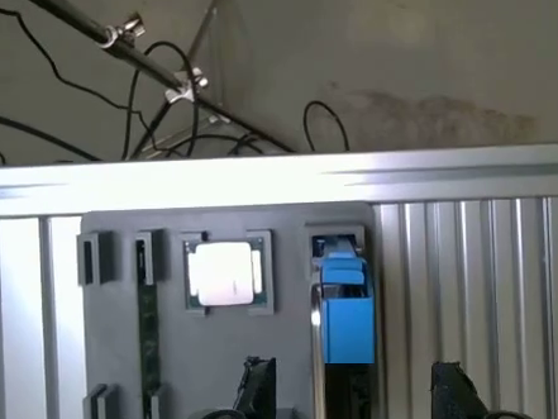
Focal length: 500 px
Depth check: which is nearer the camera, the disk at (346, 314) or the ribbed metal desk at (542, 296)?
That would be the disk.
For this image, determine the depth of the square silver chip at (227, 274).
It's about 33.9 cm away.
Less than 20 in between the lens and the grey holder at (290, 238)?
yep
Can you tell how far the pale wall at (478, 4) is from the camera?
Approximately 115.3 cm.
